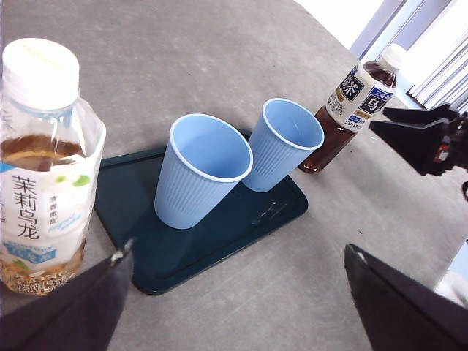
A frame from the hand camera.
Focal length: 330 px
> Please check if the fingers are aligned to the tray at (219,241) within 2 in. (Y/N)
N
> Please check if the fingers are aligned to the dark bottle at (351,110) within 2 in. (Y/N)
N
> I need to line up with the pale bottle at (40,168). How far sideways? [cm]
left 9.8 cm
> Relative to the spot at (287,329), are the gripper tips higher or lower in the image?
higher
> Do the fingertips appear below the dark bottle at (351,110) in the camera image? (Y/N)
Y
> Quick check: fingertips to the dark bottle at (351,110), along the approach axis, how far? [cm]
~34.5 cm
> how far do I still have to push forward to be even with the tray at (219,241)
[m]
~0.227 m
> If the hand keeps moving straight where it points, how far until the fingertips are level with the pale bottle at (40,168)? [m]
~0.049 m
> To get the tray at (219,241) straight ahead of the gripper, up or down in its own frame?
down
